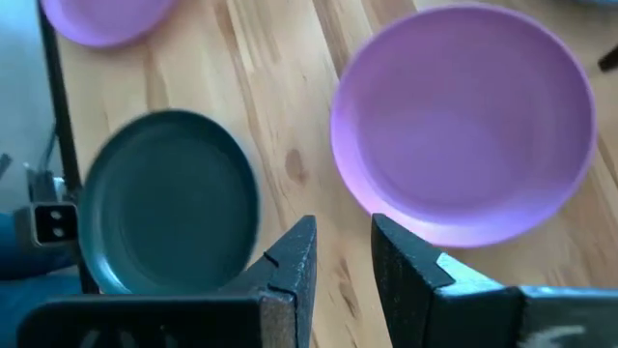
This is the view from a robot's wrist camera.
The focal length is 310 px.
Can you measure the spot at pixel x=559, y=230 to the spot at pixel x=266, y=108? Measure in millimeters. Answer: 275
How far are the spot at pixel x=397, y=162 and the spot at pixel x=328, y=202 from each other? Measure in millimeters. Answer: 72
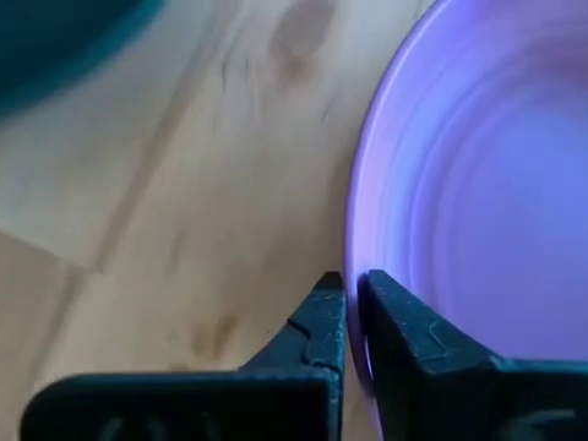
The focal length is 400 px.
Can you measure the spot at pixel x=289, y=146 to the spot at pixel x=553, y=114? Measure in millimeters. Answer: 93
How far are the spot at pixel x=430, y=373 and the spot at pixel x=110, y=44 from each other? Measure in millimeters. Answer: 135
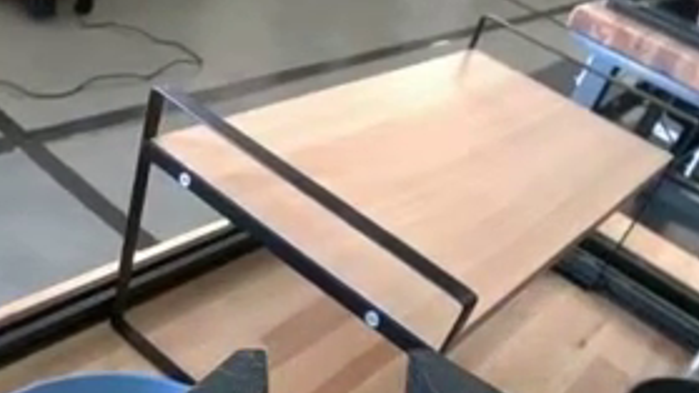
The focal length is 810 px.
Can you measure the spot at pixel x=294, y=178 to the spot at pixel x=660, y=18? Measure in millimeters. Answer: 1570
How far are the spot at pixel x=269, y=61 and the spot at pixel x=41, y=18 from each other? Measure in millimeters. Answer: 874
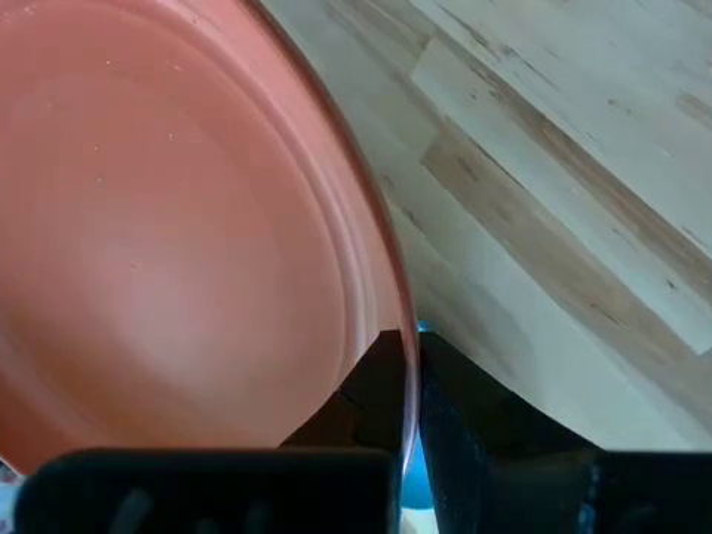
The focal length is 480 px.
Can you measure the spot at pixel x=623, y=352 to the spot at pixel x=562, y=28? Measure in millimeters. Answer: 210
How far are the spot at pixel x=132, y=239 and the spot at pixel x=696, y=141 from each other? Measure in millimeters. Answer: 285
